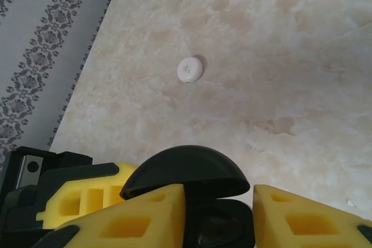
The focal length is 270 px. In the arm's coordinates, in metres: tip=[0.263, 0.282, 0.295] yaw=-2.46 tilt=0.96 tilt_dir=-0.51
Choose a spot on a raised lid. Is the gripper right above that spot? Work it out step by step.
Raised lid: at (186, 171)
Spot straight below the gripper: (219, 198)
Gap right in the picture ~ -0.008 m
Gap up in the picture ~ 0.008 m
Picture right, in the arm's axes = (cos(yaw), sin(yaw)) = (cos(-2.46), sin(-2.46)) = (-0.777, -0.630)
Picture up, in the arm's axes = (-sin(yaw), cos(yaw)) = (0.630, -0.777)
Move = gap right * picture right + gap up * picture up = -0.008 * (-0.777, -0.630) + 0.008 * (0.630, -0.777) = (0.011, -0.001) m
Target = tip + move = (0.263, 0.282) + (0.011, -0.001) = (0.274, 0.281) m
Length of the move = sqrt(0.011**2 + (-0.001)**2) = 0.011 m
Lined up (within 0.02 m)? 0.011 < 0.02, so yes
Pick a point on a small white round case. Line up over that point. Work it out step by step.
Small white round case: at (190, 70)
Spot straight below the gripper: (219, 198)
Gap right in the picture ~ -0.186 m
Gap up in the picture ~ 0.229 m
Picture right, in the arm's axes = (cos(yaw), sin(yaw)) = (cos(-2.46), sin(-2.46)) = (-0.777, -0.630)
Picture up, in the arm's axes = (-sin(yaw), cos(yaw)) = (0.630, -0.777)
Move = gap right * picture right + gap up * picture up = -0.186 * (-0.777, -0.630) + 0.229 * (0.630, -0.777) = (0.289, -0.061) m
Target = tip + move = (0.263, 0.282) + (0.289, -0.061) = (0.552, 0.221) m
Length of the move = sqrt(0.289**2 + (-0.061)**2) = 0.295 m
Lined up to begin with (within 0.02 m)? 0.295 >= 0.02, so no
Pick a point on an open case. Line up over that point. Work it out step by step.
Open case: at (220, 234)
Spot straight below the gripper: (219, 198)
Gap right in the picture ~ -0.001 m
Gap up in the picture ~ -0.012 m
Picture right, in the arm's axes = (cos(yaw), sin(yaw)) = (cos(-2.46), sin(-2.46)) = (-0.777, -0.630)
Picture up, in the arm's axes = (-sin(yaw), cos(yaw)) = (0.630, -0.777)
Move = gap right * picture right + gap up * picture up = -0.001 * (-0.777, -0.630) + (-0.012) * (0.630, -0.777) = (-0.007, 0.010) m
Target = tip + move = (0.263, 0.282) + (-0.007, 0.010) = (0.256, 0.292) m
Length of the move = sqrt((-0.007)**2 + 0.010**2) = 0.012 m
Lined up to begin with (within 0.02 m)? 0.012 < 0.02, so yes
